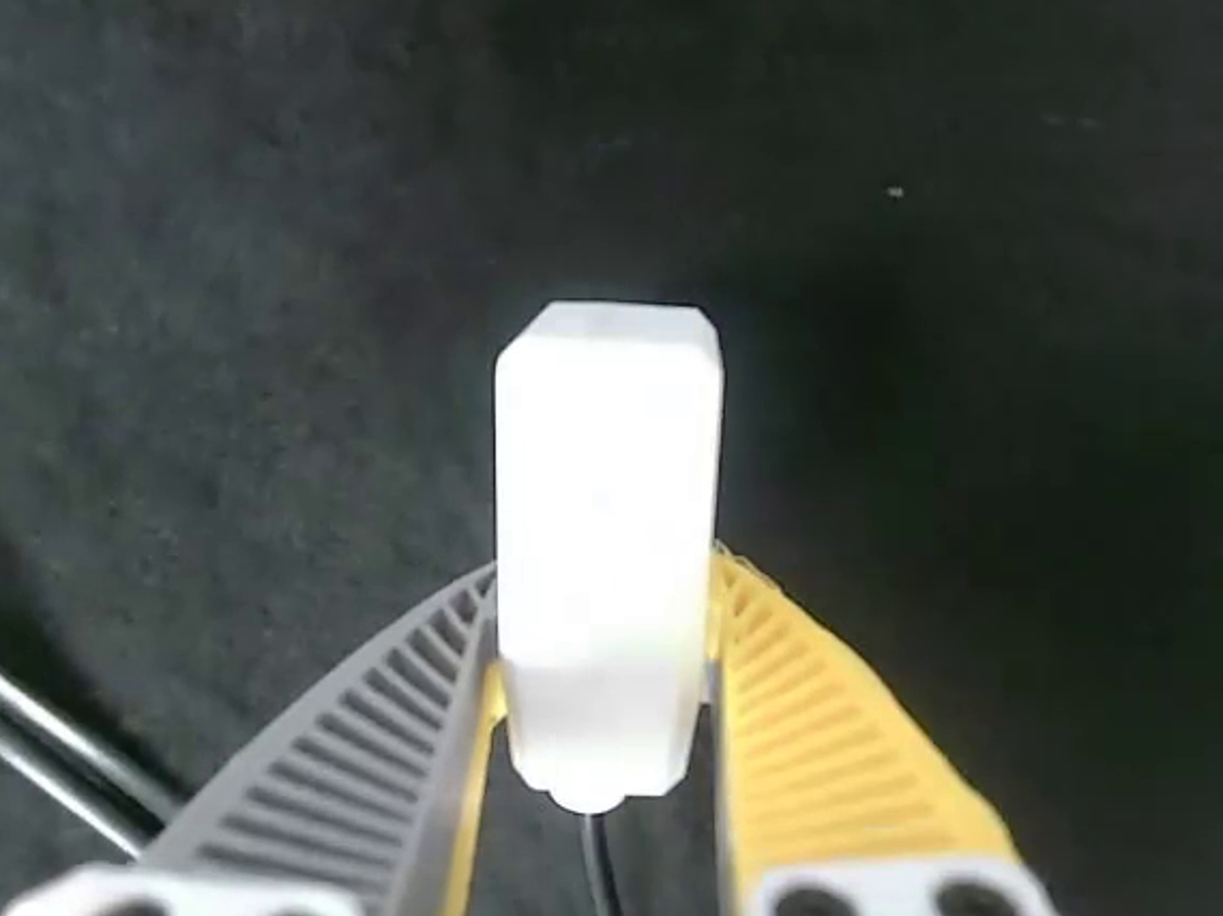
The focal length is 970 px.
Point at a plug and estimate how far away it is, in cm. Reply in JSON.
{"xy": [606, 453], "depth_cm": 9.8}
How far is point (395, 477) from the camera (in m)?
0.14
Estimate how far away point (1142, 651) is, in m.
0.14
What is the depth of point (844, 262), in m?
0.13
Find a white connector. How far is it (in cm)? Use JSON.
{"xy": [606, 518], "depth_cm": 10.1}
